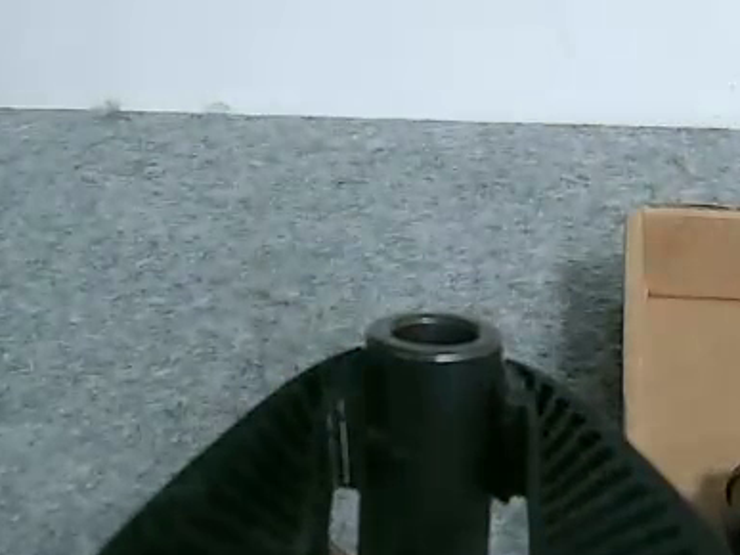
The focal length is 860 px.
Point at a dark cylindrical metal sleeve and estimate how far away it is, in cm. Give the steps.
Position in the image: (435, 366)
Edges: (364, 455), (488, 458)
Size in pixels = √((488 - 364)² + (458 - 455)²) = 124 px
Actual size ≈ 1.7 cm
Distance from the camera = focal length × actual size / size in pixels = 860 × 1.7 / 124 = 11.8 cm
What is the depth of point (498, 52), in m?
0.449
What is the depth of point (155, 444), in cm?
27.5
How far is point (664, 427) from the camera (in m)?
0.279
